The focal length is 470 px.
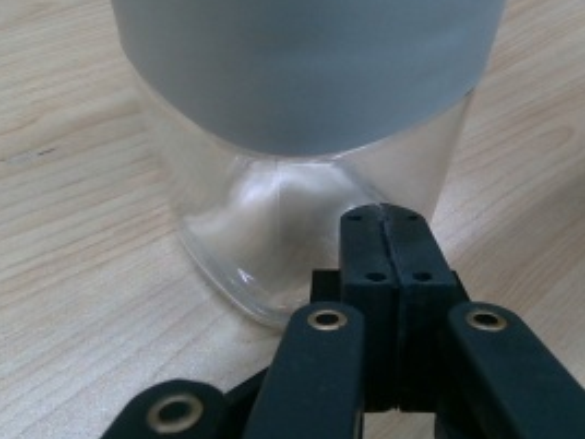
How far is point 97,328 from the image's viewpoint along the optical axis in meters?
0.14

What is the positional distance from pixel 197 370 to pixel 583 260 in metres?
0.13

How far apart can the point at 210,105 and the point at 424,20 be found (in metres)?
0.04

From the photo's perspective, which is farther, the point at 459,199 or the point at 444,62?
the point at 459,199

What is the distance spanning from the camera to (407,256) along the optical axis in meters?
0.09

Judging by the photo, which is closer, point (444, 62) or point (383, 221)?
point (444, 62)

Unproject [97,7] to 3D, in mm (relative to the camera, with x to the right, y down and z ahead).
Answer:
(-103, -112, 258)

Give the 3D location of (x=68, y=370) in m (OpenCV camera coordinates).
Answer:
(-0.059, 0.040, 0.129)

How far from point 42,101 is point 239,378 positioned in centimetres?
14.9

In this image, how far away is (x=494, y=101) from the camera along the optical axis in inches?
8.34

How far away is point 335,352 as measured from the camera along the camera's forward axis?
64 millimetres

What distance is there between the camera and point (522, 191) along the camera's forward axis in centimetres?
17.5

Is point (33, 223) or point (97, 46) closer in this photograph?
point (33, 223)

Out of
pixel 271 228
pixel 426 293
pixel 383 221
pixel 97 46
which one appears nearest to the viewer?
pixel 426 293

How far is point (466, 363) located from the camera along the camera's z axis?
0.206 ft

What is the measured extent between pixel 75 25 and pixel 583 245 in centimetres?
25.2

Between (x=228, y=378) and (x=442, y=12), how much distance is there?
0.10m

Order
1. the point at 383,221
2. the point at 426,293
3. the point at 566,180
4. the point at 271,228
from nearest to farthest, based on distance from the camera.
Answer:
the point at 426,293
the point at 383,221
the point at 271,228
the point at 566,180

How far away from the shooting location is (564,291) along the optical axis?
0.477 ft

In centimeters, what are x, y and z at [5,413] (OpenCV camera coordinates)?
(-7.1, 4.8, 12.2)

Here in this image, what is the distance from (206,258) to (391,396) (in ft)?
0.28

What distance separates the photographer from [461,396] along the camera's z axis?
0.07 metres

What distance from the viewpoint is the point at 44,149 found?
0.608 ft
